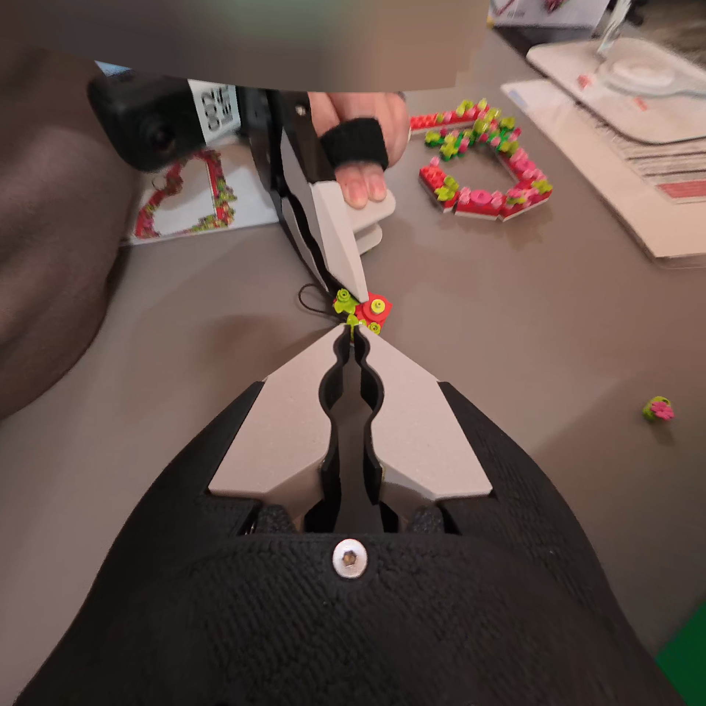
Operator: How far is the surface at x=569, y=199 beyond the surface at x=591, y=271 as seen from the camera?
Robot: 0.037 metres
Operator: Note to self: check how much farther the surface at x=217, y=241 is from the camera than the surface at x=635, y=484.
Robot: 0.084 metres
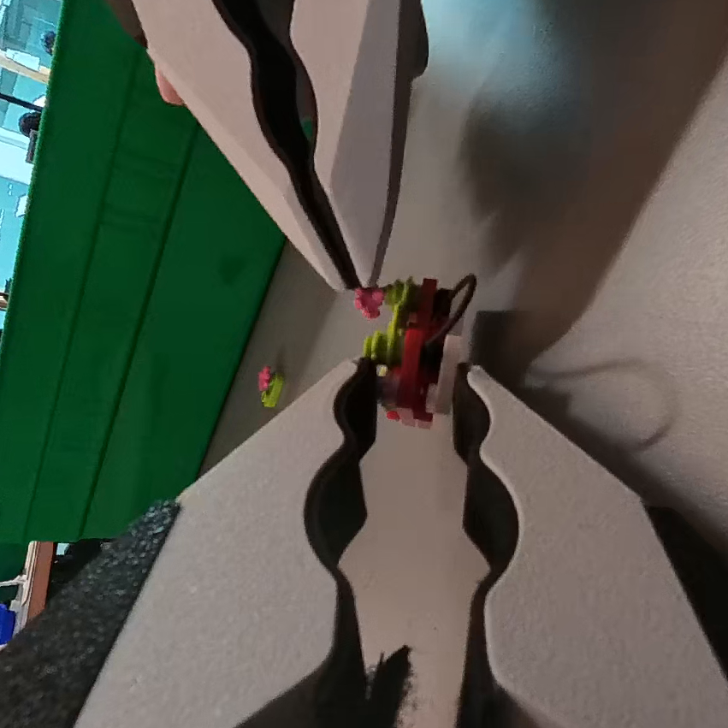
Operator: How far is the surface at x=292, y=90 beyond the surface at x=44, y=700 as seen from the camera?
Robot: 0.093 metres
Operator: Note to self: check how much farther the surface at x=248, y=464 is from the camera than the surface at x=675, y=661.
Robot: 0.034 metres
